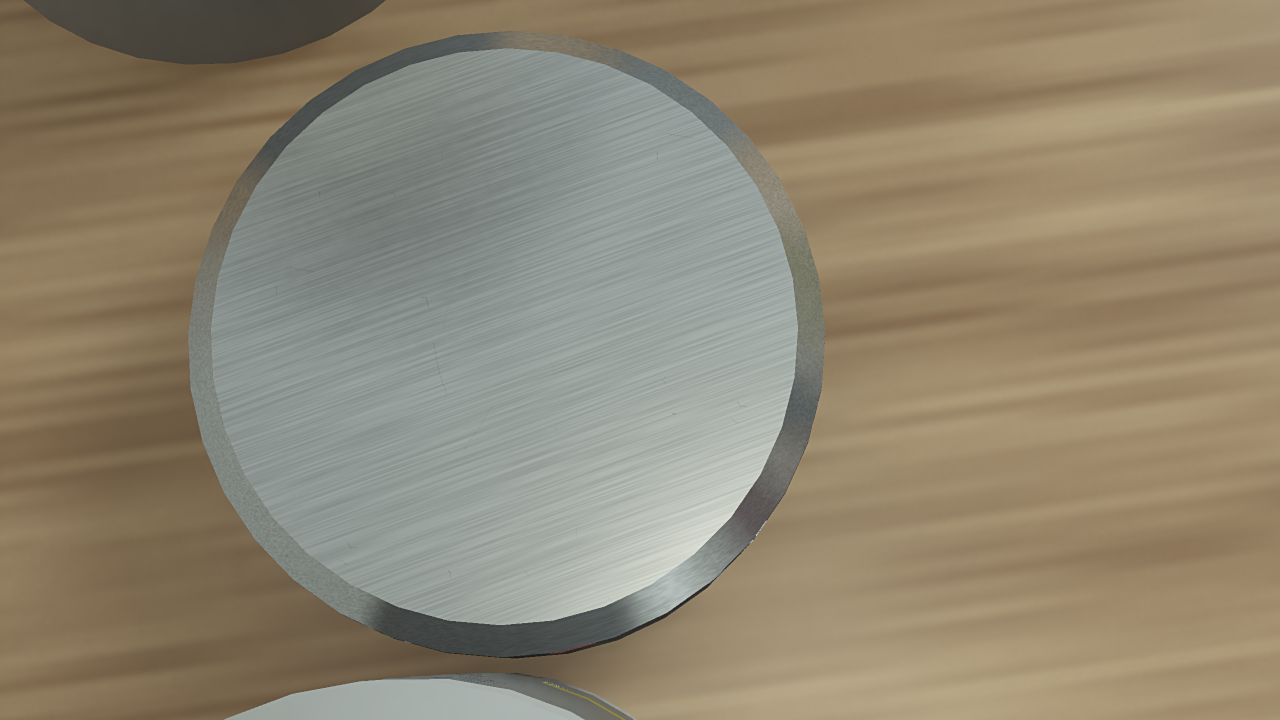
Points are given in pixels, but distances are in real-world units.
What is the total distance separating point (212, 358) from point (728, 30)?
0.097 m

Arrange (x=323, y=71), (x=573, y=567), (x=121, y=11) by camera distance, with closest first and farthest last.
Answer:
(x=573, y=567) < (x=121, y=11) < (x=323, y=71)

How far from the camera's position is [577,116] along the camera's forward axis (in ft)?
0.753

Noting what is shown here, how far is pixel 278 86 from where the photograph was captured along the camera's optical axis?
267mm

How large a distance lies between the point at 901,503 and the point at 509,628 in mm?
68

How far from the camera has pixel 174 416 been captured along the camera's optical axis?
258mm

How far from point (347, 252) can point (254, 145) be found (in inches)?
1.90

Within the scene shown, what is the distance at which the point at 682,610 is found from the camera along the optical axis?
253 millimetres

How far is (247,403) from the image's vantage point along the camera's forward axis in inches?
8.77

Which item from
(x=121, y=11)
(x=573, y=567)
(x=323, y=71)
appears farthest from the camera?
(x=323, y=71)

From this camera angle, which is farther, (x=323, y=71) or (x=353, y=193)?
(x=323, y=71)

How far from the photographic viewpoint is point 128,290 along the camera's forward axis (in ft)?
0.857

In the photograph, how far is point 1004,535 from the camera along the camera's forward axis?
255mm

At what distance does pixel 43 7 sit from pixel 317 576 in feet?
0.338

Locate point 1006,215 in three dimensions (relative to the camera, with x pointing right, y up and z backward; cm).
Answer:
(5.6, 2.2, -26.3)

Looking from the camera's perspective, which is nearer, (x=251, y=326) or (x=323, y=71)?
(x=251, y=326)

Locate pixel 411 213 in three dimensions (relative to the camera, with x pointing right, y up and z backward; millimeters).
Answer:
(-30, 19, -227)

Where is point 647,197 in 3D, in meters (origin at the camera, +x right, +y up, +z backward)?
(0.001, 0.022, -0.227)

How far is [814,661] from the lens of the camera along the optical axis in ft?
0.825

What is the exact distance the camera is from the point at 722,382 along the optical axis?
0.223 metres

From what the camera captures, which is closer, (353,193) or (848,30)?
(353,193)

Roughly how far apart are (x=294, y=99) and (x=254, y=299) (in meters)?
0.053

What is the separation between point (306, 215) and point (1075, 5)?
0.126 meters
